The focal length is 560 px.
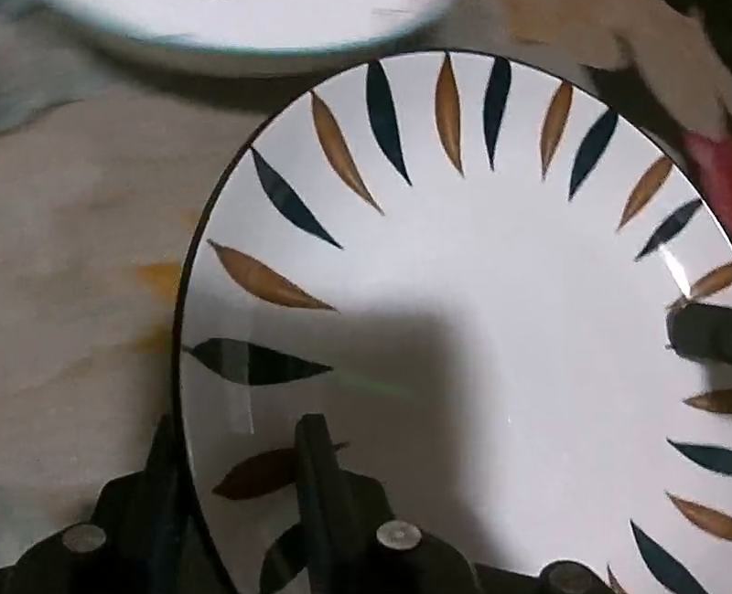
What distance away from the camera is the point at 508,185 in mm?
176

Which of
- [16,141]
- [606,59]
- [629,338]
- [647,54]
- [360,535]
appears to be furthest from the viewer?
[647,54]

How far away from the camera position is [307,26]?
0.199 meters

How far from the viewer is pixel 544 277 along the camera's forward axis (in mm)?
175

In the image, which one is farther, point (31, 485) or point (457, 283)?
point (457, 283)

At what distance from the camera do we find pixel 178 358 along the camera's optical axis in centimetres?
10.2

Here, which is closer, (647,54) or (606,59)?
(606,59)

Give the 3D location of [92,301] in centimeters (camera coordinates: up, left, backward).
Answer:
(-0.1, 7.8, -14.9)

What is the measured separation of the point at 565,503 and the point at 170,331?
0.420 ft

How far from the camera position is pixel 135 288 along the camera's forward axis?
0.155m

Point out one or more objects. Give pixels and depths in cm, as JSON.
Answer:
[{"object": "flowered cloth", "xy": [35, 266], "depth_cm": 14.5}, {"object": "leaf plate", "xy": [490, 283], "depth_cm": 16.7}]

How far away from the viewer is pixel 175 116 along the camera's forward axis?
176mm

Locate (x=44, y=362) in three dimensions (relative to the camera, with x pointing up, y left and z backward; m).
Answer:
(-0.019, 0.089, -0.138)

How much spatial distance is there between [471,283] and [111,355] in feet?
0.349

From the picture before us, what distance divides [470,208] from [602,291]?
0.184ft

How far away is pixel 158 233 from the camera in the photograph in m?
0.163

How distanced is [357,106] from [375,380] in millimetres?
73

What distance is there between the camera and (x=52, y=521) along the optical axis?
0.415 ft
